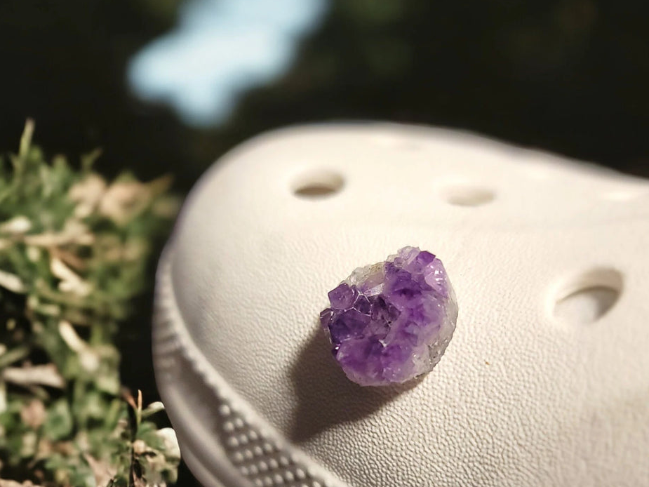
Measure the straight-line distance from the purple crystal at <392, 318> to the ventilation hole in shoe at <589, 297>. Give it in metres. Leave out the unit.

0.037

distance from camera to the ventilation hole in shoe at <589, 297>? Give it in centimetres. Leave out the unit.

25.7

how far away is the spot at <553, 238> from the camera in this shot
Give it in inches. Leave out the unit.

10.5

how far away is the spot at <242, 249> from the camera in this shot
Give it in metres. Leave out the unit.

0.287

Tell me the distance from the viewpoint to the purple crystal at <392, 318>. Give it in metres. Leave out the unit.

0.249

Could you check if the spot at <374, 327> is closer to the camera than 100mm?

No

